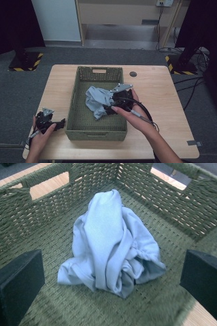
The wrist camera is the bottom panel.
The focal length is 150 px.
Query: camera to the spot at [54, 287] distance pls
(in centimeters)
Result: That's 24.1 centimeters.
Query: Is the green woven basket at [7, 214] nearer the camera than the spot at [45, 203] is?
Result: Yep
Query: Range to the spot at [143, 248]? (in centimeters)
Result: 22.8 centimeters or so.
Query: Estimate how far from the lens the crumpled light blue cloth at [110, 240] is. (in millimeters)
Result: The depth is 182 millimeters.
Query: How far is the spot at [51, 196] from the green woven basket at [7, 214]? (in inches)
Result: ~3.2 inches
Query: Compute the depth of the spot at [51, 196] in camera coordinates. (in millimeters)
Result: Roughly 264 millimeters from the viewpoint.
